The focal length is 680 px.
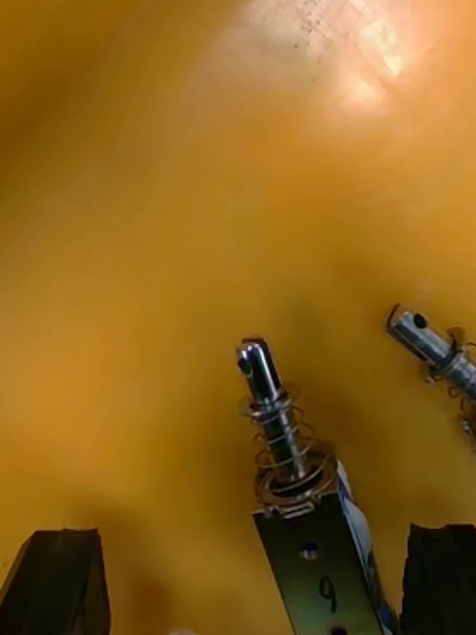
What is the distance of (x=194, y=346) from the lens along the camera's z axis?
111 mm

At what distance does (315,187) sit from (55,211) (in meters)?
0.041

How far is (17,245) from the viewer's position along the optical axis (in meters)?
0.109

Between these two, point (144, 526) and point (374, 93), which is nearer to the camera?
point (374, 93)

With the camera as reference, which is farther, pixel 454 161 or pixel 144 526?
pixel 144 526

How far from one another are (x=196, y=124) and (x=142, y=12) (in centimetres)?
1.8

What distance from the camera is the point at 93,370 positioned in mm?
114

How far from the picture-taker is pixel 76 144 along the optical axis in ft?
0.340

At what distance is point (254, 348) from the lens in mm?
105

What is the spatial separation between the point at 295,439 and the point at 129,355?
0.030 m

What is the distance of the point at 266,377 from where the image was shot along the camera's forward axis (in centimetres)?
10.5

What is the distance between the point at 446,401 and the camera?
0.364 ft

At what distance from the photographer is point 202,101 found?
0.329ft

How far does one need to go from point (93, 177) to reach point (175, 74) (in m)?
0.021

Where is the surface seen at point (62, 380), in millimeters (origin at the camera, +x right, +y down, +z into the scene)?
(-29, 10, 114)

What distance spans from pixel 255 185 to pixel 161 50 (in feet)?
0.083

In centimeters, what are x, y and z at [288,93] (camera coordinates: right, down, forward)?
(0.8, -3.4, 9.9)

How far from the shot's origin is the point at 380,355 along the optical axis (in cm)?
10.9

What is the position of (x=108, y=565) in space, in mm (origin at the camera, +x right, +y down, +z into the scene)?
(-22, 43, 123)

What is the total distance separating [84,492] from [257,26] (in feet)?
0.269
